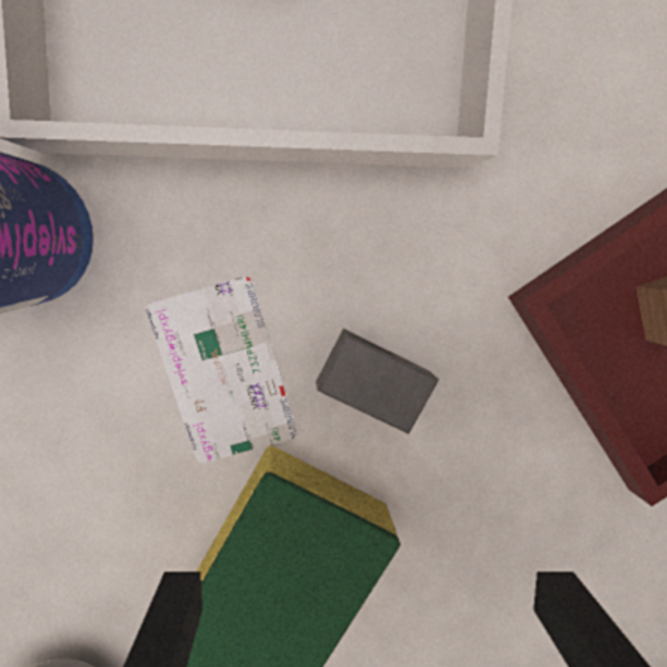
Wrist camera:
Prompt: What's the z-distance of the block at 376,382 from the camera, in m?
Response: The estimated depth of the block at 376,382 from the camera is 0.269 m.

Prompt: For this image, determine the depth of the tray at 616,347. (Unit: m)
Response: In this image, the depth of the tray at 616,347 is roughly 0.294 m.

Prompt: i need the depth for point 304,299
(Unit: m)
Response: The photo places point 304,299 at a depth of 0.281 m.

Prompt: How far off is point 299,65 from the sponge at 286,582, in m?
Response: Between the sponge at 286,582 and point 299,65, the distance is 0.237 m.

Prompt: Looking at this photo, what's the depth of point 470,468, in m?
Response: The camera sees point 470,468 at a depth of 0.302 m.

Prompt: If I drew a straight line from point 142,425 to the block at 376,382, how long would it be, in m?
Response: Between point 142,425 and the block at 376,382, the distance is 0.121 m.

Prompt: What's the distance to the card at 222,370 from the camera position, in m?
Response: Seen from the camera, the card at 222,370 lies at a depth of 0.283 m.

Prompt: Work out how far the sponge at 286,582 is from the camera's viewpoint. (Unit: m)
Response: The distance between the camera and the sponge at 286,582 comes out to 0.261 m.

